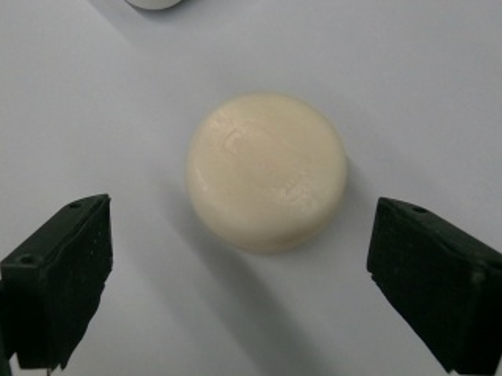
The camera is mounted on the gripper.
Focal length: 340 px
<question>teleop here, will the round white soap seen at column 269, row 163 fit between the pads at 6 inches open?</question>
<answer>yes</answer>
